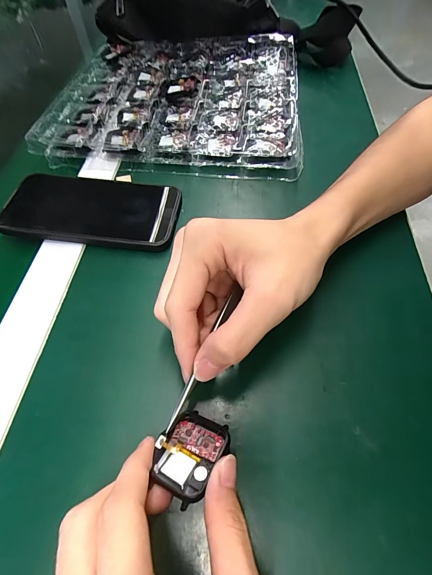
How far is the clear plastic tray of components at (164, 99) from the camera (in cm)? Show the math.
Edges: (25, 135), (301, 135)
True span ≈ 34.9 cm
Apparent span = 301 − 25 = 276 px
Focal length ≈ 310 px
Depth = focal length × true span / apparent span = 310 × 34.9 / 276 = 39.2 cm
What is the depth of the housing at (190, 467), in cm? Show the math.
Edges: (227, 426), (180, 509)
True span ≈ 5.5 cm
Apparent span = √((227 − 180)² + (509 − 426)²) = 95 px
Depth = focal length × true span / apparent span = 310 × 5.5 / 95 = 17.9 cm
